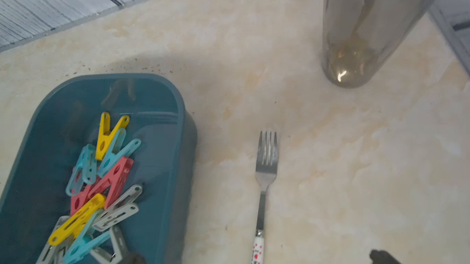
[request] Would sliding the metal fork located at (265, 161) leftward in the image start closing the horizontal gap to the small plastic spring clothespins located at (94, 189)?
A: no
B: yes
[reply] B
[request] If we keep only the pixel columns to the left of the small plastic spring clothespins located at (94, 189)'s center, is the metal fork located at (265, 161)'s center kept?
A: no
B: yes
[reply] A
